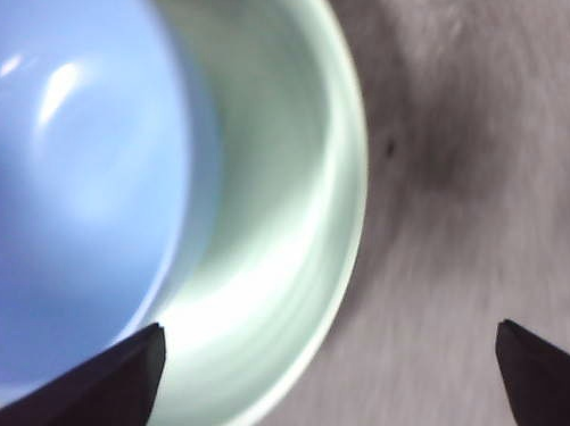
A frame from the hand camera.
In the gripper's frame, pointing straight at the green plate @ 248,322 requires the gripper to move down.
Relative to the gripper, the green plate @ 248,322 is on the left.
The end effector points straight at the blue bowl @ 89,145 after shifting 10 centimeters to the left and 2 centimeters up.
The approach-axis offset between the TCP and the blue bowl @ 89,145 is 9 centimeters.
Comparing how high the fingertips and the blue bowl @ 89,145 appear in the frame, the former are lower.
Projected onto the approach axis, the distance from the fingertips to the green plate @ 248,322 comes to 6 centimeters.
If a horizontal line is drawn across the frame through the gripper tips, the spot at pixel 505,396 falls below it.
